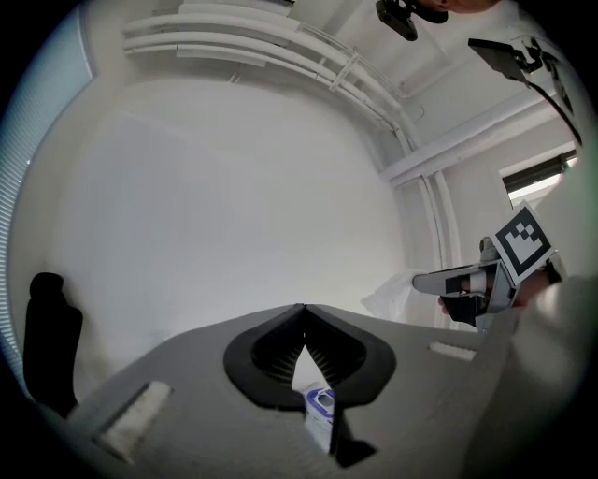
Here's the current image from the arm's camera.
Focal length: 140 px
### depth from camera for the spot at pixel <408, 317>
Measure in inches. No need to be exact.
~42 in

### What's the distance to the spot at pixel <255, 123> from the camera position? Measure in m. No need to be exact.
~0.77 m

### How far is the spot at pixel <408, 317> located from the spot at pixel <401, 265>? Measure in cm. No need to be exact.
~55 cm

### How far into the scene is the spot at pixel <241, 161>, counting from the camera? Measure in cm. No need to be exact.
~68 cm

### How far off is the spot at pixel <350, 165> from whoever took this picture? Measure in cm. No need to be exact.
~109 cm

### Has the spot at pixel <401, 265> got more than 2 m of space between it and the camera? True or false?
false

